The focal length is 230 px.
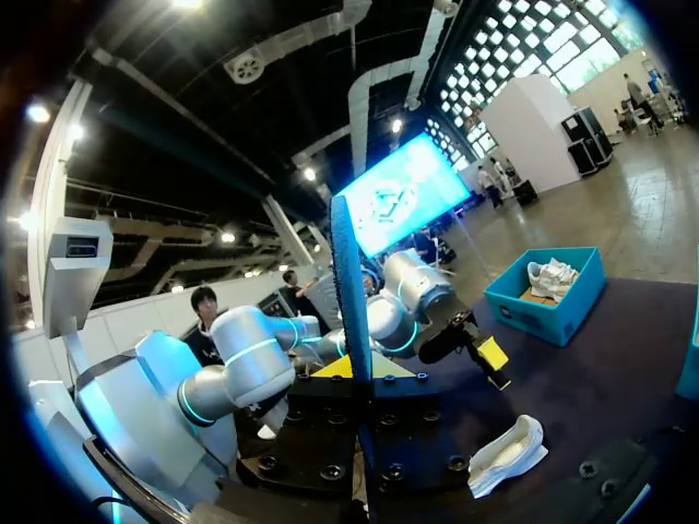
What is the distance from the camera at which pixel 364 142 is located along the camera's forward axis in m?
6.110

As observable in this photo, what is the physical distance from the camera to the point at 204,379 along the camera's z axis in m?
0.350

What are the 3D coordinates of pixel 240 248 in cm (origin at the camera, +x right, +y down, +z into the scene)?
(-374.5, -60.9, 621.7)

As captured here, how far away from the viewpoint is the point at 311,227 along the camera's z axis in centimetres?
688.3

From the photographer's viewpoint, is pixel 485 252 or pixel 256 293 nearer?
pixel 485 252

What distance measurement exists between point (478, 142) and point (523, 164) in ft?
6.213

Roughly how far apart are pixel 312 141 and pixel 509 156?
5.346 meters

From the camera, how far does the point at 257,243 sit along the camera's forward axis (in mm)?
6467

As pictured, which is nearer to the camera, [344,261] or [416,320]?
[344,261]

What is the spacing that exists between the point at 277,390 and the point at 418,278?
35.2cm

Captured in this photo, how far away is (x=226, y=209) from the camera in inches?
210.81

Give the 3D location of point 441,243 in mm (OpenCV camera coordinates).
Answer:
(1699, -542, 4872)

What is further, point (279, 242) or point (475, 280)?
point (279, 242)

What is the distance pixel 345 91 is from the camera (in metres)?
4.251

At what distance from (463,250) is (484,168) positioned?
334.3cm

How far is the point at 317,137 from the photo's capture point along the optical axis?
17.791ft

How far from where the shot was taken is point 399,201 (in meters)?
1.794
